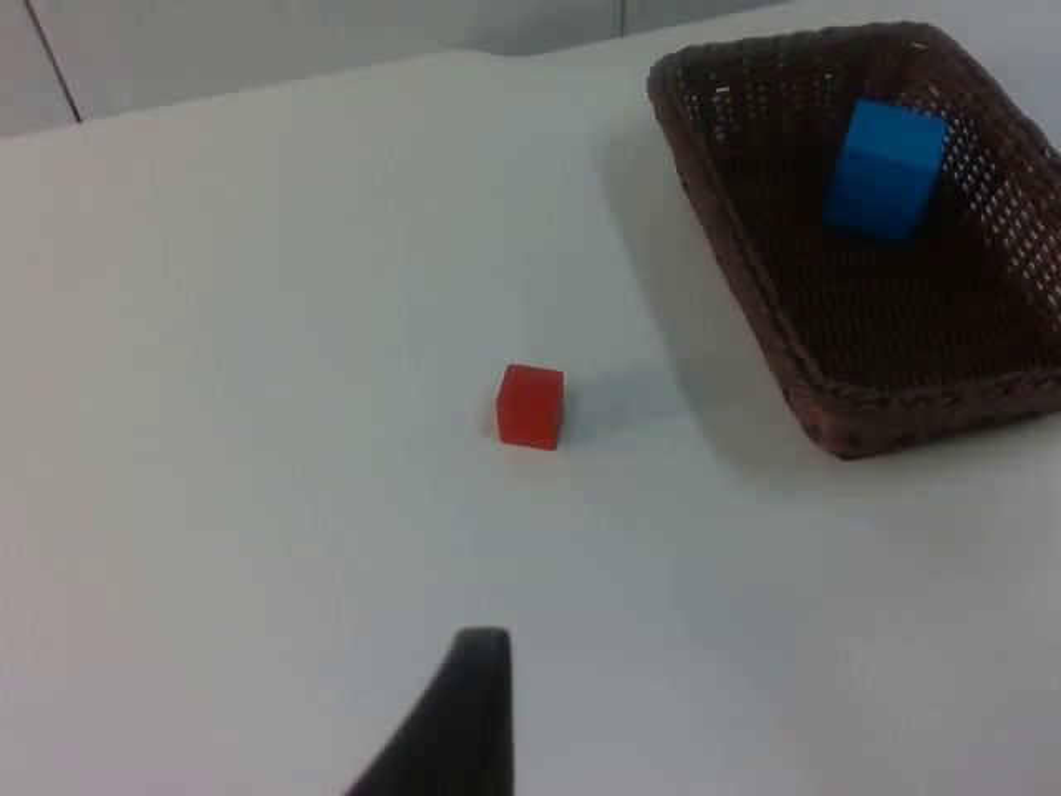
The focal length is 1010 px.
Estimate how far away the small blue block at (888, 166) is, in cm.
52.5
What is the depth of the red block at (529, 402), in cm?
49.9
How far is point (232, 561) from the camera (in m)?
0.461
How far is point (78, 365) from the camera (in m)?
0.545
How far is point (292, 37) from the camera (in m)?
0.695
